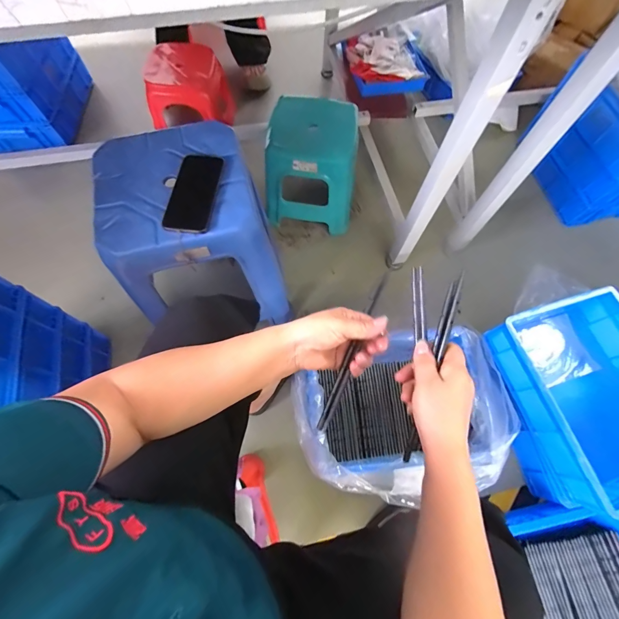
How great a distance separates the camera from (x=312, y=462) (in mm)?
697

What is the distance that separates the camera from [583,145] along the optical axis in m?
0.958

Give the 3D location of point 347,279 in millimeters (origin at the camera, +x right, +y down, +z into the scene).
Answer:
(121, -95, 990)

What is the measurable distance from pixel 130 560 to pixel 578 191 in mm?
1375

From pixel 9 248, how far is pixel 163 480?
41.18 inches

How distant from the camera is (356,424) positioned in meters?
0.773

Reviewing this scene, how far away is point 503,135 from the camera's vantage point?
3.965 ft

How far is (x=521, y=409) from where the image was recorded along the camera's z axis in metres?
0.725

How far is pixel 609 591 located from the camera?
2.159 feet

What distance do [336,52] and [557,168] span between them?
0.888 meters

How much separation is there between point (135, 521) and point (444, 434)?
0.291m

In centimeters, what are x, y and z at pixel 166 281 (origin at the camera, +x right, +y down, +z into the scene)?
(-42.2, -8.2, 92.7)

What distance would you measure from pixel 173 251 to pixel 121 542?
1.392 ft

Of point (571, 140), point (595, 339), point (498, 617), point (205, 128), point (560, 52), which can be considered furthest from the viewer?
point (560, 52)

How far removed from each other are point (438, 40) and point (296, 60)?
89.1cm

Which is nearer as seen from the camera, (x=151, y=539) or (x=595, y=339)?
(x=151, y=539)

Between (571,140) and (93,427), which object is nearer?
(93,427)

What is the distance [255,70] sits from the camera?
117.2 centimetres

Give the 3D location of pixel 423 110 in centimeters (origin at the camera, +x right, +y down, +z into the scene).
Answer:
(37.9, -66.1, 104.8)

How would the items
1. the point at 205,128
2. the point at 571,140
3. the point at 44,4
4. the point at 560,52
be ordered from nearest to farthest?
the point at 44,4
the point at 205,128
the point at 571,140
the point at 560,52

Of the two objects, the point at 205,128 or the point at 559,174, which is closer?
the point at 205,128

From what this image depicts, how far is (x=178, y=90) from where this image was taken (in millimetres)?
980

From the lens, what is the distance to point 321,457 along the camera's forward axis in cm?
68.1
